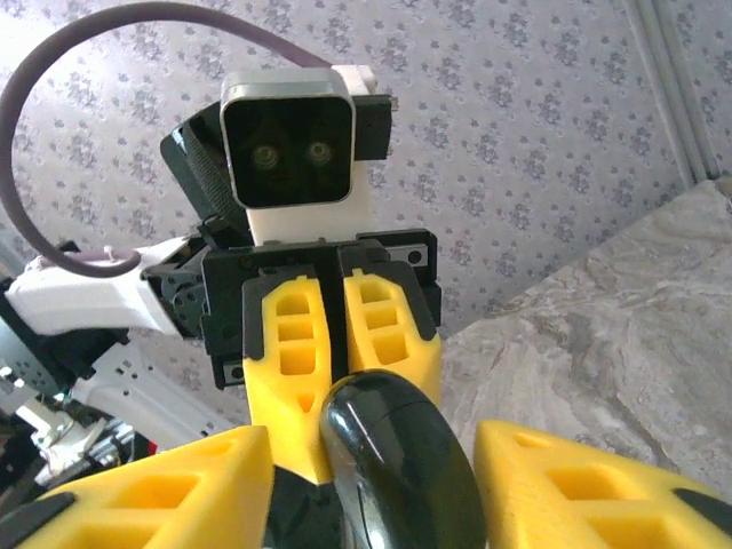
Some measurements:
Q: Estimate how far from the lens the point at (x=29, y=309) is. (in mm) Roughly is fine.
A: Somewhere near 373 mm.
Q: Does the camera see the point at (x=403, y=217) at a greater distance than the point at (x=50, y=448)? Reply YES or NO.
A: NO
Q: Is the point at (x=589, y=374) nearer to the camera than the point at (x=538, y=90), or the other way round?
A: The point at (x=589, y=374) is closest.
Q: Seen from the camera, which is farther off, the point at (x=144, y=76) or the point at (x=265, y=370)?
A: Looks like the point at (x=144, y=76).
